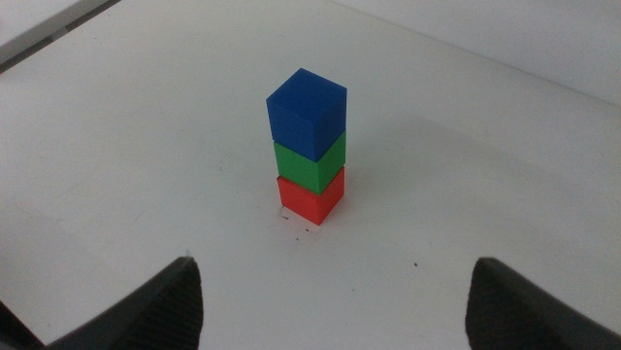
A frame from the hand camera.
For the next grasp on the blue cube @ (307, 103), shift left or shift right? left
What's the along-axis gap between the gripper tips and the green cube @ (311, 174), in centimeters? 28.1
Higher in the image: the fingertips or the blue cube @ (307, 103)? the blue cube @ (307, 103)
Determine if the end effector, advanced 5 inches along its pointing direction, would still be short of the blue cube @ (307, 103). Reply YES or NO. YES
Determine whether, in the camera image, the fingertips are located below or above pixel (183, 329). above
